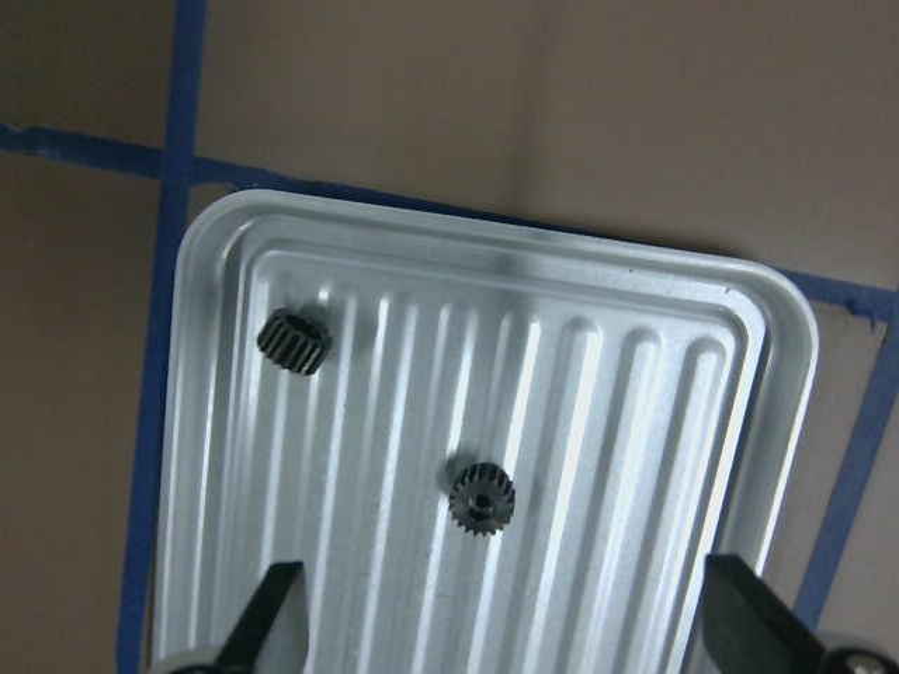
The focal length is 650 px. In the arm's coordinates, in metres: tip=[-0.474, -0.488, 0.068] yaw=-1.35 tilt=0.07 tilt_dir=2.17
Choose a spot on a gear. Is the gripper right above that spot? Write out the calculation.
Gear: at (483, 499)
Where the gripper would land: (500, 491)
Offset right in the image ~ -0.006 m
Offset up in the image ~ -0.005 m
Image right, in the arm's axes = (cos(yaw), sin(yaw)) = (cos(-1.35), sin(-1.35)) = (0.219, -0.976)
Image up, in the arm's axes = (-sin(yaw), cos(yaw)) = (0.976, 0.219)
Move = offset right * image right + offset up * image up = -0.006 * (0.219, -0.976) + (-0.005) * (0.976, 0.219) = (-0.006, 0.005) m
Goal = tip + move = (-0.474, -0.488) + (-0.006, 0.005) = (-0.480, -0.483) m
Distance to move = sqrt((-0.006)**2 + 0.005**2) = 0.008 m
Lined up (within 0.02 m)? 0.008 < 0.02, so yes
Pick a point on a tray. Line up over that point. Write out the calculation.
Tray: at (781, 367)
Where the gripper would land: (500, 491)
Offset right in the image ~ 0.090 m
Offset up in the image ~ 0.038 m
Image right, in the arm's axes = (cos(yaw), sin(yaw)) = (cos(-1.35), sin(-1.35)) = (0.219, -0.976)
Image up, in the arm's axes = (-sin(yaw), cos(yaw)) = (0.976, 0.219)
Move = offset right * image right + offset up * image up = 0.090 * (0.219, -0.976) + 0.038 * (0.976, 0.219) = (0.057, -0.080) m
Goal = tip + move = (-0.474, -0.488) + (0.057, -0.080) = (-0.417, -0.568) m
Distance to move = sqrt(0.057**2 + (-0.080)**2) = 0.098 m
Lined up already (within 0.02 m)? 0.098 >= 0.02, so no
